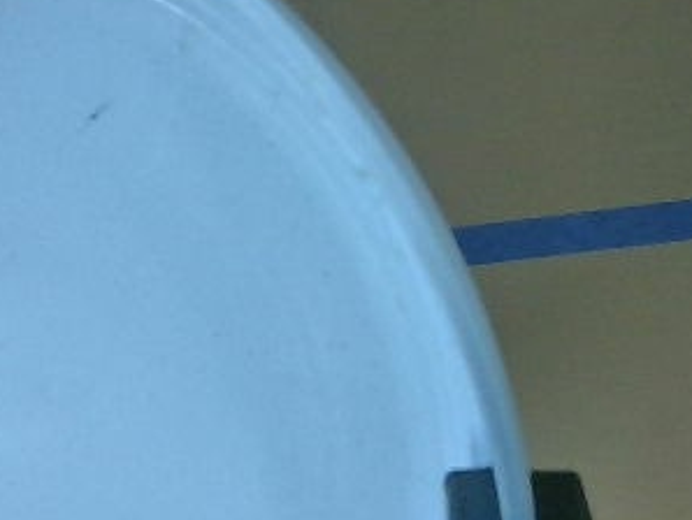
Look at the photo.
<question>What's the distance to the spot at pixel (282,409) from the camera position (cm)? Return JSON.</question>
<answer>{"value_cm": 18}</answer>
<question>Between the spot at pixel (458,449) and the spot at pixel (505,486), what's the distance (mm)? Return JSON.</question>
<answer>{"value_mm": 21}</answer>
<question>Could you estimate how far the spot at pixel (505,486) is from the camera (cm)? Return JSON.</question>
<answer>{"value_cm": 15}</answer>
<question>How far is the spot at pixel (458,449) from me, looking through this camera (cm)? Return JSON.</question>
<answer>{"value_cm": 17}</answer>
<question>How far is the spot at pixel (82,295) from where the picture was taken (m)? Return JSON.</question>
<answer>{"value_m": 0.19}</answer>
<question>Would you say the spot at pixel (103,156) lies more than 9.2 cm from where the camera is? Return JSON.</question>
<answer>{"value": true}</answer>
